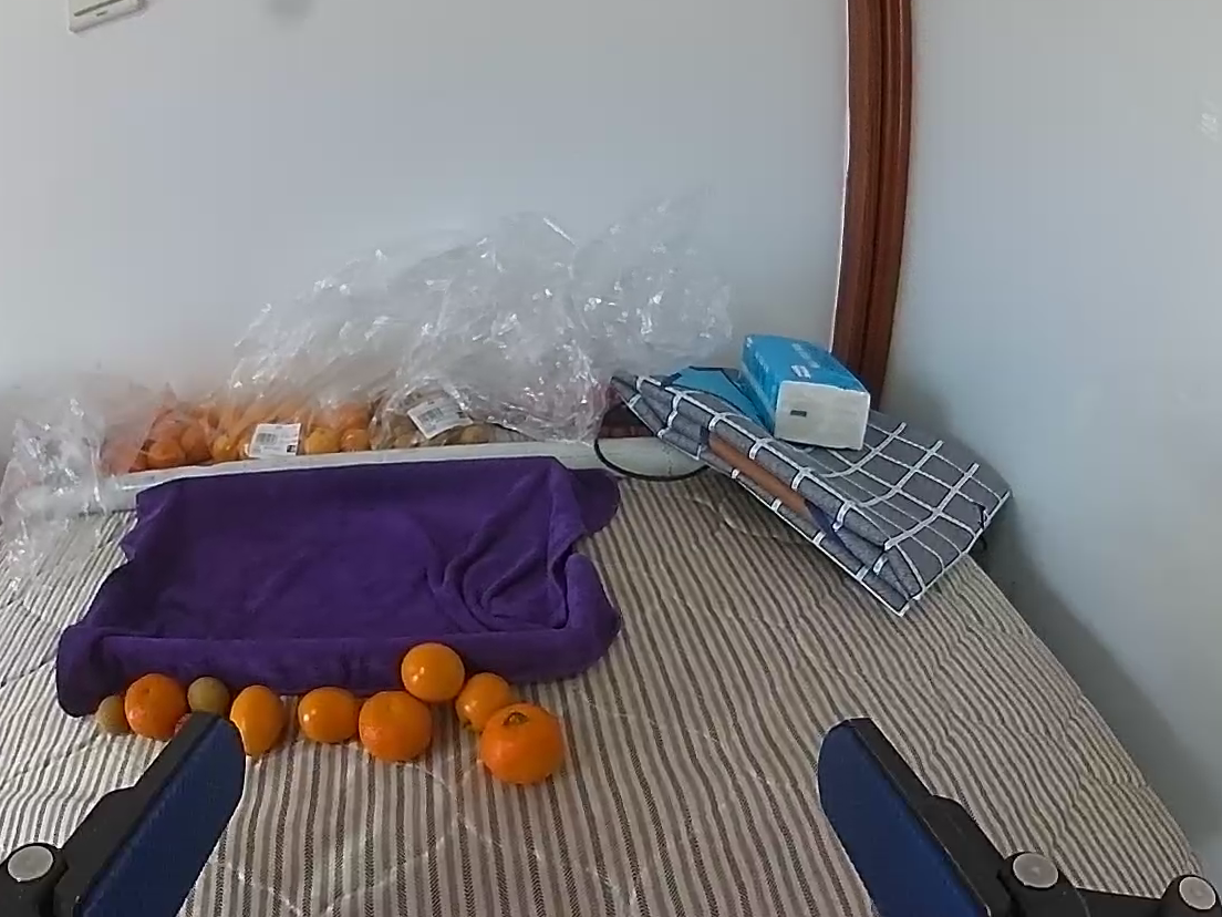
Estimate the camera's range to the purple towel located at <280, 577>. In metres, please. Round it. 0.47 m
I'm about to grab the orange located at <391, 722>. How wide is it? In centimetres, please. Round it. 4 cm
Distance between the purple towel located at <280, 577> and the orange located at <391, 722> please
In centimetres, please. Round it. 18 cm
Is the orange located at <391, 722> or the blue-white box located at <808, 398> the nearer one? the orange
